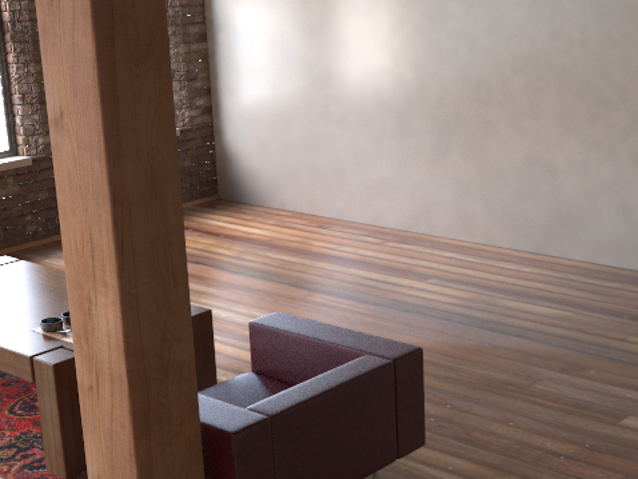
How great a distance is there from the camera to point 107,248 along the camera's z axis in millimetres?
3814

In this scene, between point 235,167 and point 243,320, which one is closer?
point 243,320

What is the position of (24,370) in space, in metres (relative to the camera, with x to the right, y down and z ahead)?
(-1.28, 0.57, 5.21)

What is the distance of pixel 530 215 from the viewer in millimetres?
8325

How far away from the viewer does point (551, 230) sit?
8230mm

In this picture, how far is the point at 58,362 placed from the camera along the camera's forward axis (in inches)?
199

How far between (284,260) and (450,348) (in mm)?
2211

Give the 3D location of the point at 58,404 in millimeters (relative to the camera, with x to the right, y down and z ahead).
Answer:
(-1109, 706, 5087)

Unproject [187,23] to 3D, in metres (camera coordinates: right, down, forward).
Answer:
(-1.10, -1.82, 10.06)

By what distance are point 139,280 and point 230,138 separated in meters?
6.52

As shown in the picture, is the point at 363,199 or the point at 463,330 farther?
the point at 363,199

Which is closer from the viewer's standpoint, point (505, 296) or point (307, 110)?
point (505, 296)

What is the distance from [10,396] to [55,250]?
120 inches

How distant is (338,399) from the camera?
14.8 ft

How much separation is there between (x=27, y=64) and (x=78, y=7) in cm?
562

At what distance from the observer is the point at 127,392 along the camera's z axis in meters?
3.92

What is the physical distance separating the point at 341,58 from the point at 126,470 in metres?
5.71

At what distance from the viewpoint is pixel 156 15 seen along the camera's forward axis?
3.78 metres

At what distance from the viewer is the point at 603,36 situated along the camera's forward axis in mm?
7625

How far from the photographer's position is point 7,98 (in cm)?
908

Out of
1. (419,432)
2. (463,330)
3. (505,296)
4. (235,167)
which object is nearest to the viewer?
(419,432)

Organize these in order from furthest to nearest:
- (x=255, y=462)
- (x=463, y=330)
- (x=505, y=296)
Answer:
(x=505, y=296), (x=463, y=330), (x=255, y=462)

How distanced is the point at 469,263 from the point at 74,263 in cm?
462
